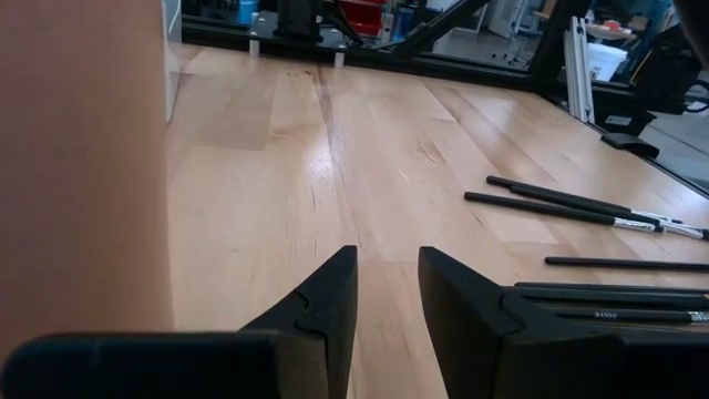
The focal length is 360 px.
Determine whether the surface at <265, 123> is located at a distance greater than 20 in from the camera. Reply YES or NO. NO.
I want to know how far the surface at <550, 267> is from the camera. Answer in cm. Depth: 19.4 cm.
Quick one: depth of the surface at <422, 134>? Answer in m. It's about 0.322 m away.
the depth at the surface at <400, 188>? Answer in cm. The camera is 23.6 cm from the surface at <400, 188>.
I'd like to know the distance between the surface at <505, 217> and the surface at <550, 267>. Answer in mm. My estimate is 45 mm.
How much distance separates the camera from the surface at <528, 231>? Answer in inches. That's 8.7 in.
